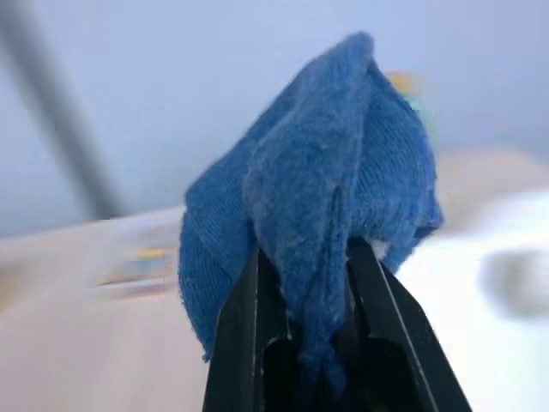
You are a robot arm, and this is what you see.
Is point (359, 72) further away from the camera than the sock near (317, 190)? yes
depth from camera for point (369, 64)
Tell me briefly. Point (369, 64) sits about 0.095 m away.
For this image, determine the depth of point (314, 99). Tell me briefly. Around 0.084 m.
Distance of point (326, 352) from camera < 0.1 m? yes
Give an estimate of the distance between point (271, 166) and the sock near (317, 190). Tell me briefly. About 0.015 m apart.
